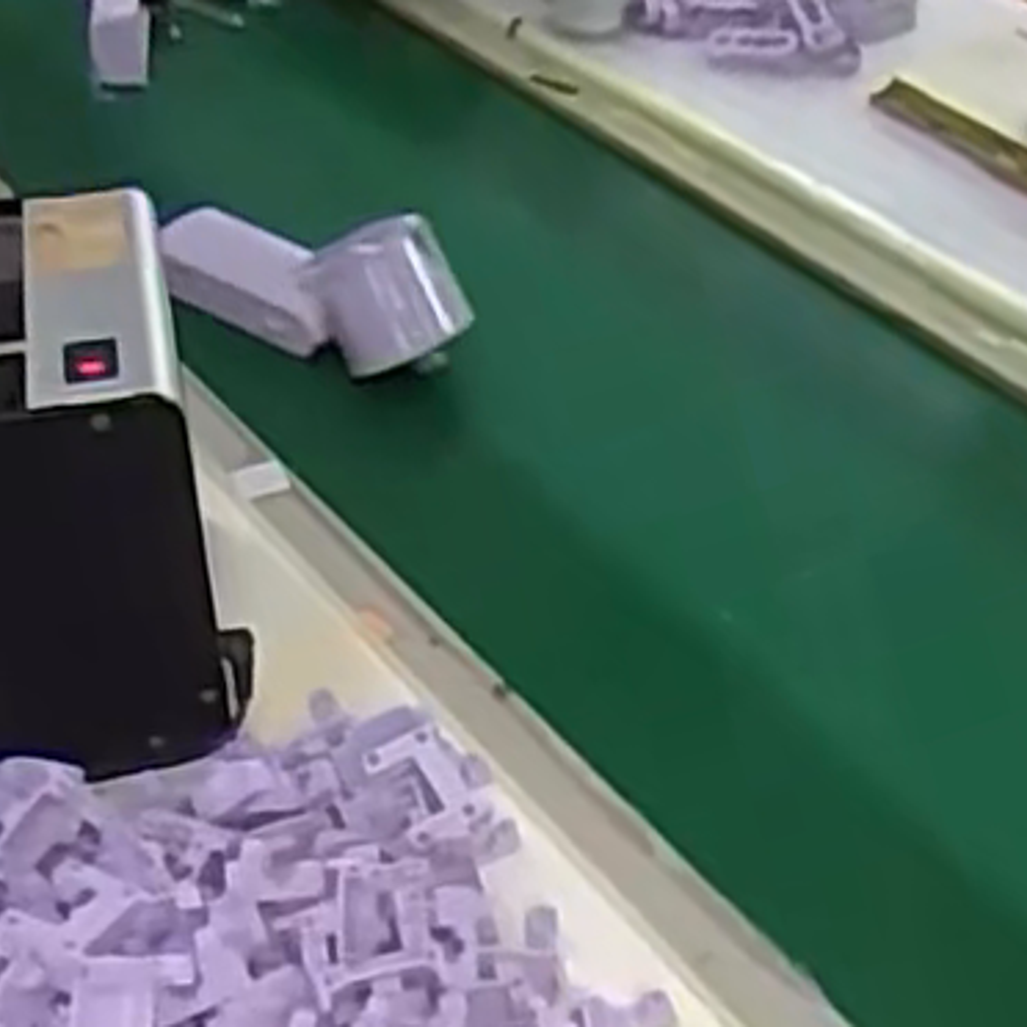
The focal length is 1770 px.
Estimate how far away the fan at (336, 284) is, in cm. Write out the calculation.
Opposite edges: (168, 289), (468, 298)
Real size: about 13.9 cm
Size in pixels = sqrt((468 - 168)^2 + (298 - 289)^2) = 300 px
Distance = focal length * real size / size in pixels = 1770 * 13.9 / 300 = 82.0 cm
